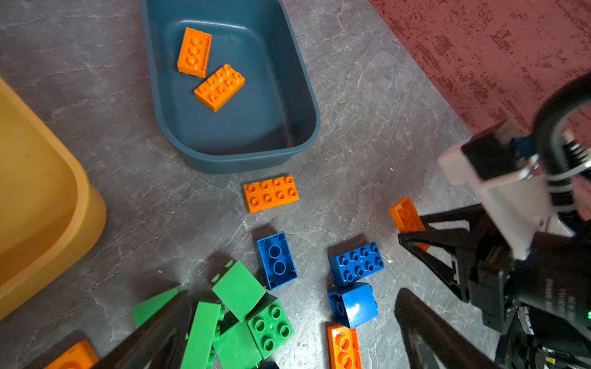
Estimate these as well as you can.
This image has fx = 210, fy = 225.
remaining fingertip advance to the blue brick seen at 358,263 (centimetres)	12.2
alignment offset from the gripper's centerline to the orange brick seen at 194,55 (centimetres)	12.4 left; 10.5 up
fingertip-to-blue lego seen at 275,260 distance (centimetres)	13.4
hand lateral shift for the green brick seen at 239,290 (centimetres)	4.8 left
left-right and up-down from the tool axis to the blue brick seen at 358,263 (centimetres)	8.1 right; 10.7 down
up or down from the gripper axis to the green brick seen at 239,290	down
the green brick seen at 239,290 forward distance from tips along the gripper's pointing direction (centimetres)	6.7
